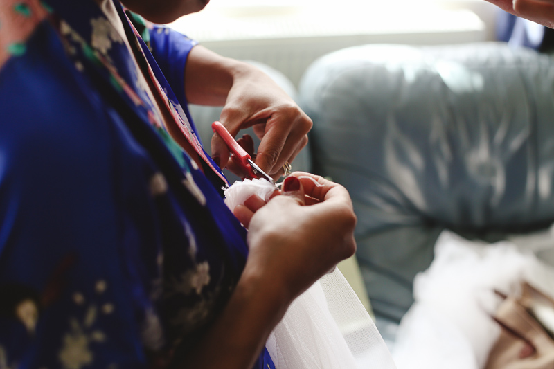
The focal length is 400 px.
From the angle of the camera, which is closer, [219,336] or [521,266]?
[219,336]

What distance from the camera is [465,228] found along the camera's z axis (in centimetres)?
128

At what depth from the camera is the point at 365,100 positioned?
119 centimetres

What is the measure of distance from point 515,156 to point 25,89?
1352 mm

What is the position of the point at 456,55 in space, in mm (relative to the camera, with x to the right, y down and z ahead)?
(585, -423, 1298)

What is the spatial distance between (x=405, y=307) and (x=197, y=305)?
1.01 meters

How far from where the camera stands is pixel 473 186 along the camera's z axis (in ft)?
4.03

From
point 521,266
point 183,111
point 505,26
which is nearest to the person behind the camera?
point 183,111

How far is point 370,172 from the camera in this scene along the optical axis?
120 centimetres

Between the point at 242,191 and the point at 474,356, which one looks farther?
the point at 474,356

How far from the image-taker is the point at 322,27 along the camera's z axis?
1580 millimetres

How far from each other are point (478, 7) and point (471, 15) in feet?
0.22

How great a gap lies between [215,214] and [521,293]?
972 mm

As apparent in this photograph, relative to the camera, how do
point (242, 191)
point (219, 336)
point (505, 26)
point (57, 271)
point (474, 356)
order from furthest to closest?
point (505, 26) > point (474, 356) > point (242, 191) > point (219, 336) > point (57, 271)

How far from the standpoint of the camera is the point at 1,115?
0.22 m

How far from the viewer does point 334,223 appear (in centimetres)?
33

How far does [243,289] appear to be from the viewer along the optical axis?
30 centimetres

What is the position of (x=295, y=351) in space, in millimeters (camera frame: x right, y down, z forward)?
(20, 186, 443)

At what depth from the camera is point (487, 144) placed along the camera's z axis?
4.01 feet

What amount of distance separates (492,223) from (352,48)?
2.38 ft

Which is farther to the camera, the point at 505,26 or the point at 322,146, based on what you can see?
the point at 505,26

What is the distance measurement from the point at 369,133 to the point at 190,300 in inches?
38.9

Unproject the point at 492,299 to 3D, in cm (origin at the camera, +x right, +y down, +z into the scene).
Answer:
(54, 29, 100)
